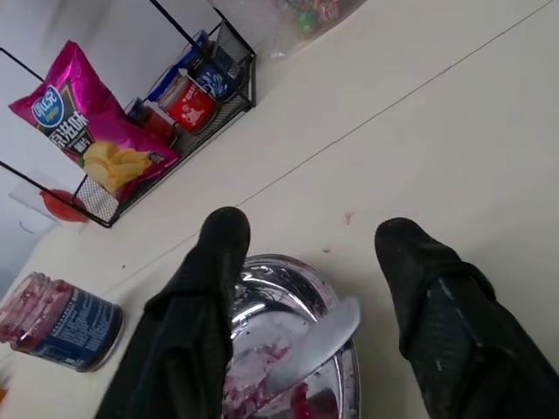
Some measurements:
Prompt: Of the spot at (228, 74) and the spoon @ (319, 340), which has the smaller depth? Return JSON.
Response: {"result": "spoon @ (319, 340)"}

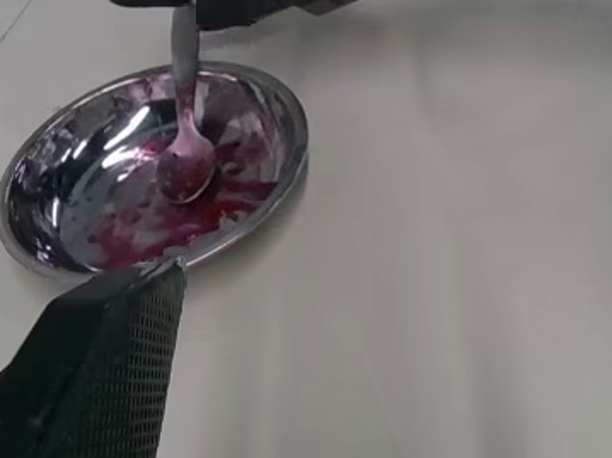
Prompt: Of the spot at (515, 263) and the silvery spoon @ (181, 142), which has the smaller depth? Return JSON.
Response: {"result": "spot at (515, 263)"}

